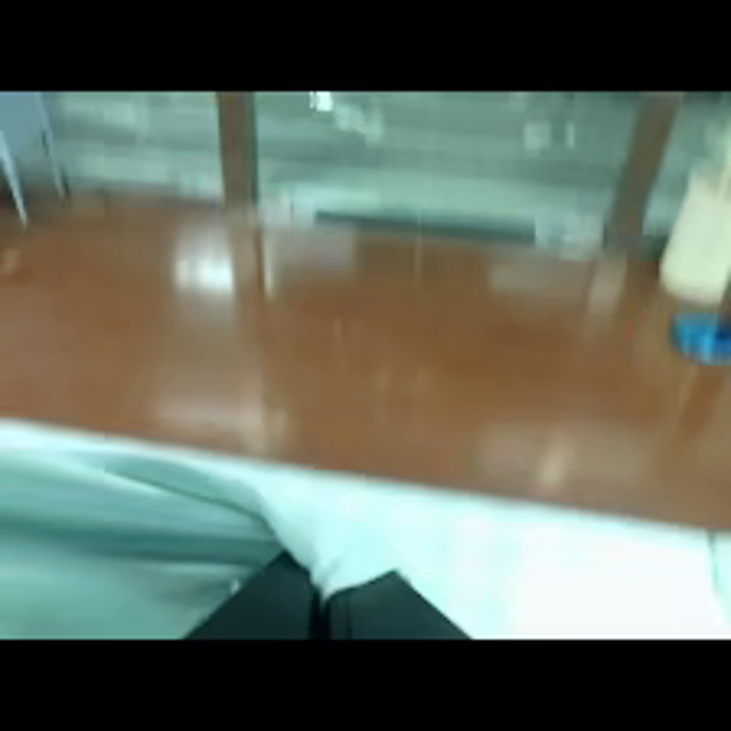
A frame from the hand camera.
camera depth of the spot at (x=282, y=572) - 0.163m
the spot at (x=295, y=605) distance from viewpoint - 0.146m
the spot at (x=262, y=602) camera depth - 0.146m
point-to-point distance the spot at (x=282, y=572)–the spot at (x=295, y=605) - 0.018m
